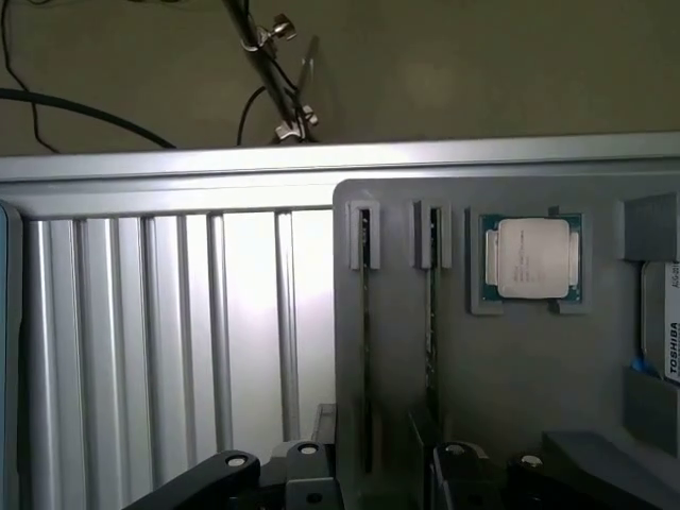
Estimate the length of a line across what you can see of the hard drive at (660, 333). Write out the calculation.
True size ~ 5.8 cm
Edge pixels: (660, 262), (660, 376)
Size in pixels = 376 - 262 = 114 px
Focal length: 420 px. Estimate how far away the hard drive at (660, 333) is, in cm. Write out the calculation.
Depth = focal length * true size / size in pixels = 420 * 5.8 / 114 = 21.4 cm
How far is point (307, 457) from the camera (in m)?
0.106
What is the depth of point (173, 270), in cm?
24.4
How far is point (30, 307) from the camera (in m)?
0.244
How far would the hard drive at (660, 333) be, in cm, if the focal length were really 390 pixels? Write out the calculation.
Depth = focal length * true size / size in pixels = 390 * 5.8 / 114 = 19.8 cm
